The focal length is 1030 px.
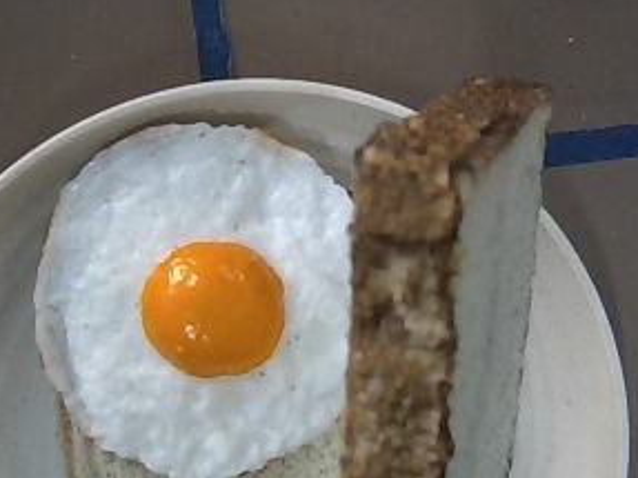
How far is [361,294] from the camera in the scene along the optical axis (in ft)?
0.525

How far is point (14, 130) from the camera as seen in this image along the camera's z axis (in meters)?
0.279

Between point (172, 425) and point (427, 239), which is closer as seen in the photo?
point (427, 239)

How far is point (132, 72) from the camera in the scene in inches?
11.12

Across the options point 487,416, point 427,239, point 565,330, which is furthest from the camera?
point 565,330

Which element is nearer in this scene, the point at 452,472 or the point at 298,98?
the point at 452,472

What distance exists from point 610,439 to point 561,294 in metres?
0.042

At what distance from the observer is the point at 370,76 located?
0.291 meters

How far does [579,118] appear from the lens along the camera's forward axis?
300 mm

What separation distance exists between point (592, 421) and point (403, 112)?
0.100m

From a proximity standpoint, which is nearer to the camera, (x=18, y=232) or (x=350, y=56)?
(x=18, y=232)

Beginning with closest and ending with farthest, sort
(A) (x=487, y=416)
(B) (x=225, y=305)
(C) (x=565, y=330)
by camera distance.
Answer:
(A) (x=487, y=416)
(B) (x=225, y=305)
(C) (x=565, y=330)

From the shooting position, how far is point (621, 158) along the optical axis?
0.303 m

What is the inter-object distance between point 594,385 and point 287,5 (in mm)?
134

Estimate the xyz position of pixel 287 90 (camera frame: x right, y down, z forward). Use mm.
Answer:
(-8, -37, 260)

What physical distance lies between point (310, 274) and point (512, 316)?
8.4 cm

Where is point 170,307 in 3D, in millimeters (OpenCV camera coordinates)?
(-37, 17, 255)

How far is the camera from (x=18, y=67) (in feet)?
0.912

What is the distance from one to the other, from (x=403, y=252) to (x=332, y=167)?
0.403 ft

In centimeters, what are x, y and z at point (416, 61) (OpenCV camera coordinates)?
(2.8, -5.0, 29.2)

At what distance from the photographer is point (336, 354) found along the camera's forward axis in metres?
0.269

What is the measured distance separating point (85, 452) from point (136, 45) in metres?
0.109

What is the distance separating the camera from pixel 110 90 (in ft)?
0.925
